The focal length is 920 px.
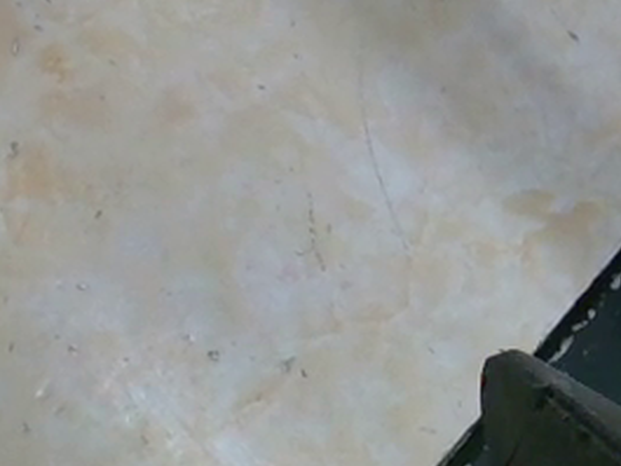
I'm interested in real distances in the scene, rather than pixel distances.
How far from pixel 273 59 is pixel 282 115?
0.087 ft

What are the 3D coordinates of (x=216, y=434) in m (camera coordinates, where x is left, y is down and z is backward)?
(0.032, 0.069, -0.310)

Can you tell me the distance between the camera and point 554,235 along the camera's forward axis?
1.354ft

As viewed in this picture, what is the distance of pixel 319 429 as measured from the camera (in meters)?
0.328

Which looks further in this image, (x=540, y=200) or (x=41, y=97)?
(x=540, y=200)

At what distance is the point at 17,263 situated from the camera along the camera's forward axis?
0.989ft

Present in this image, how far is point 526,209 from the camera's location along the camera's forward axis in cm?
41.1

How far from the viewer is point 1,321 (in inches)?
11.49

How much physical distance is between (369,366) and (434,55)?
15.5cm

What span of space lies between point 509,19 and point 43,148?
0.796 feet

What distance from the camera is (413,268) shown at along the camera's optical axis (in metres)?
0.373

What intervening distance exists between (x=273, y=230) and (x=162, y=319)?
0.193 ft

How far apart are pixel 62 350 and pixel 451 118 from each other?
0.672ft

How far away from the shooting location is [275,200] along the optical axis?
35.7 centimetres

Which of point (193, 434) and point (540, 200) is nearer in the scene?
point (193, 434)

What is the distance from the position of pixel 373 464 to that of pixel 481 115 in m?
0.171

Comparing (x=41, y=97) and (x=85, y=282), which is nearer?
(x=85, y=282)

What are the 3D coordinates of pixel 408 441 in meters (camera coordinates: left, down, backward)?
(-0.036, 0.077, -0.341)

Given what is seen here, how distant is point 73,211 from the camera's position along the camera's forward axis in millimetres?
318

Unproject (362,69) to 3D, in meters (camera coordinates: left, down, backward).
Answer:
(-0.021, -0.071, -0.402)

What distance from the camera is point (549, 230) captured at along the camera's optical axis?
0.413 metres

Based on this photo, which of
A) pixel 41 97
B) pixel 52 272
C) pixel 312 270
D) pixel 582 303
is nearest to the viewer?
pixel 52 272

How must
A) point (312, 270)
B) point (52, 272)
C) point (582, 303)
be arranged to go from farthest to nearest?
point (582, 303) > point (312, 270) > point (52, 272)
